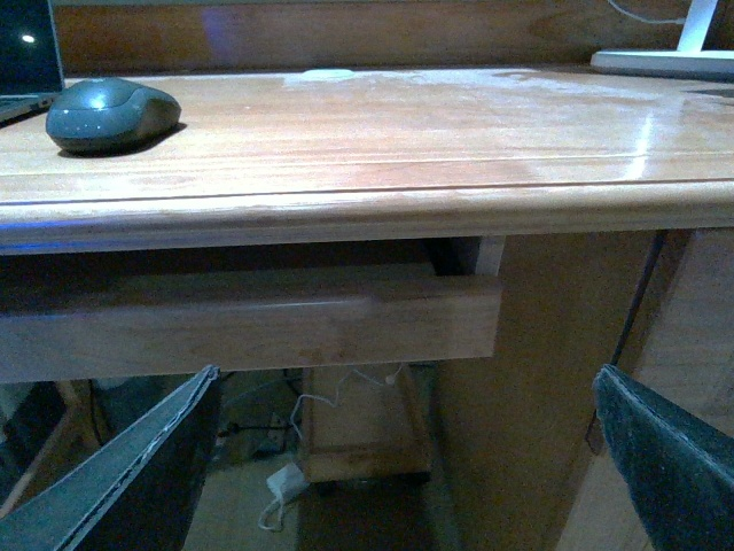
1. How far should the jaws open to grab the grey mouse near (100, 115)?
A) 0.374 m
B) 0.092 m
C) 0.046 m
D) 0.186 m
C
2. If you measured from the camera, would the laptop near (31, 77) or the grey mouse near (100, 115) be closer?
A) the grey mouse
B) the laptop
A
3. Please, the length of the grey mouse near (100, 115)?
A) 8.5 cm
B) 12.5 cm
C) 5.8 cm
A
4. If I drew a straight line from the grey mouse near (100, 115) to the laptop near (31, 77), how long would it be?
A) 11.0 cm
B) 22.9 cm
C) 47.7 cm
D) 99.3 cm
B
